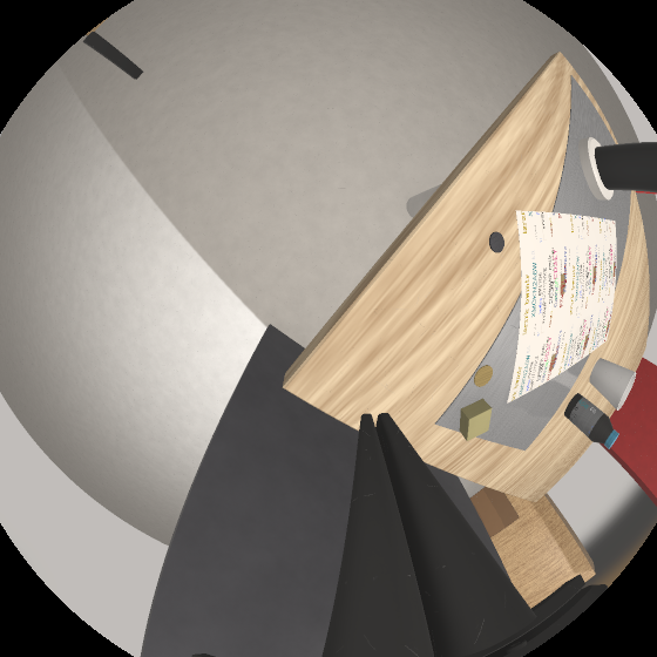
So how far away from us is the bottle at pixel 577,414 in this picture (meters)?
About 0.219 m.
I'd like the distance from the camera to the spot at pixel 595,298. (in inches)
About 7.1 in.
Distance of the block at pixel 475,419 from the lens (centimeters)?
About 19.2 cm.
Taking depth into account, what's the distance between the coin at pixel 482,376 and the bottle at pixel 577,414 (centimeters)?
About 28.5 cm.
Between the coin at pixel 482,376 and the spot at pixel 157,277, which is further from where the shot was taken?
The spot at pixel 157,277.
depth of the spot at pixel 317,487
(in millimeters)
About 366 mm.
